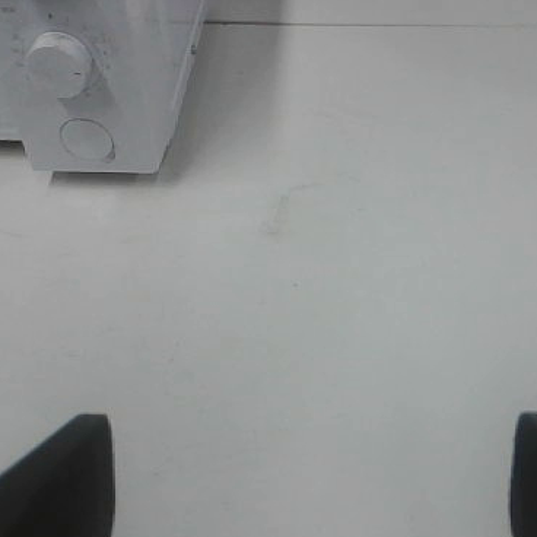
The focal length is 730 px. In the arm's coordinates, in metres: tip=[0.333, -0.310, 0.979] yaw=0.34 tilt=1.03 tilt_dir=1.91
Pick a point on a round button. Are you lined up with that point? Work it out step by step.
Round button: pixel (59, 62)
Where the gripper would land if lowered vertically: below the image
Offset right in the image ≈ -0.148 m
Offset up in the image ≈ 0.328 m
Image right, in the arm's axes = (cos(yaw), sin(yaw)) = (cos(0.34), sin(0.34)) = (0.943, 0.333)
Image up, in the arm's axes = (-sin(yaw), cos(yaw)) = (-0.333, 0.943)
Move = offset right × image right + offset up × image up = -0.148 × (0.943, 0.333) + 0.328 × (-0.333, 0.943) = (-0.249, 0.260) m
New position = tip + move = (0.333, -0.310) + (-0.249, 0.260) = (0.084, -0.050) m
Distance to move = √((-0.249)² + 0.260²) = 0.360 m
Lined up (within 0.02 m)? 0.360 ≥ 0.02, so no
